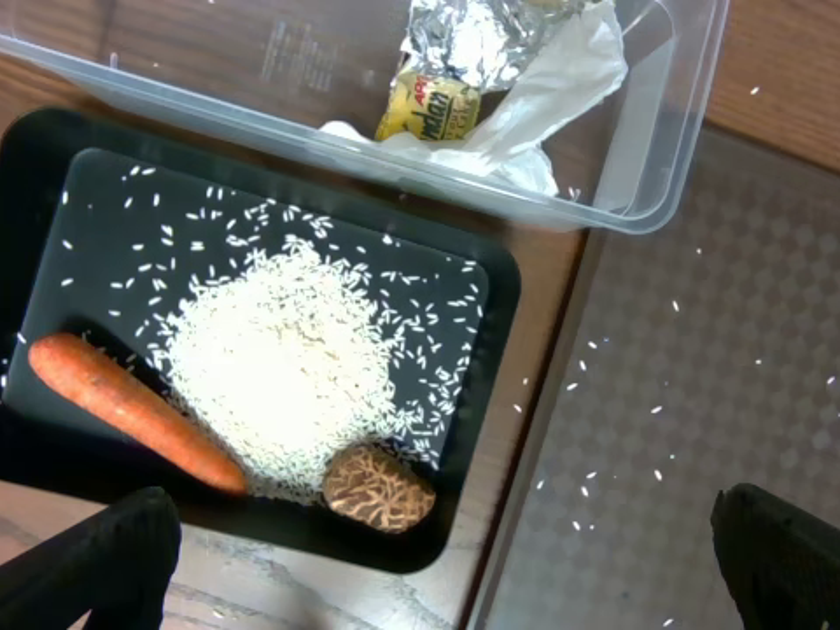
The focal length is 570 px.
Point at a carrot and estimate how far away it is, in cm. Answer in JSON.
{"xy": [72, 368], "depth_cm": 29.7}
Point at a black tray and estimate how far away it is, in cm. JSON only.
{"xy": [18, 438], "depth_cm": 31.9}
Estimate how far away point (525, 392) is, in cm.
34.8
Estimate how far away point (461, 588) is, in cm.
34.9
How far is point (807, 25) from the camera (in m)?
0.366
